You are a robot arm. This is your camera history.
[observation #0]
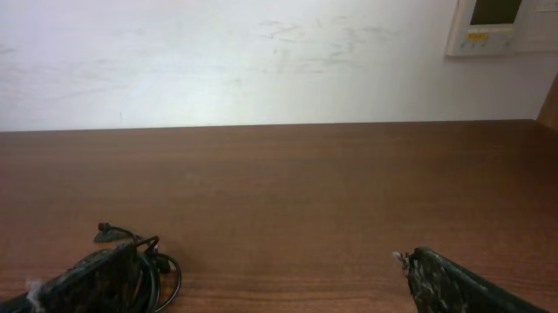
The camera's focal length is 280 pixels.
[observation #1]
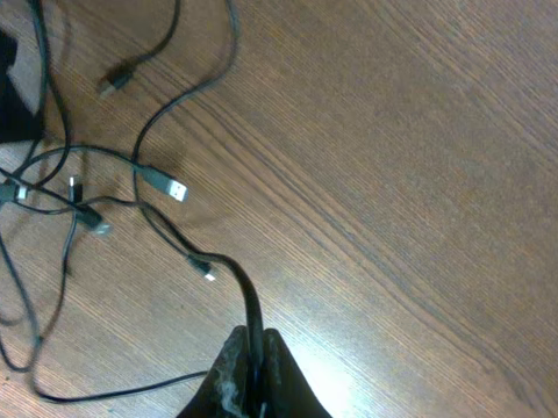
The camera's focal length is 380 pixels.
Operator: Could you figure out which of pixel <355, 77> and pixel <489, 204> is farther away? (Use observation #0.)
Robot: Pixel <355, 77>.
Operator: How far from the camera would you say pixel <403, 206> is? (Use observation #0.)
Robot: 0.375 meters.
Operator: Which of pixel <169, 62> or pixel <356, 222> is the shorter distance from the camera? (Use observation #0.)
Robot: Pixel <356, 222>.
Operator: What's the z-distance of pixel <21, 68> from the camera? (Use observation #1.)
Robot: 0.285 meters.
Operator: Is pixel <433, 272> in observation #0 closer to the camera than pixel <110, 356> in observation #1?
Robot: Yes.
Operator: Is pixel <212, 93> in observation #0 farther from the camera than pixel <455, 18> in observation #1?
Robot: Yes.
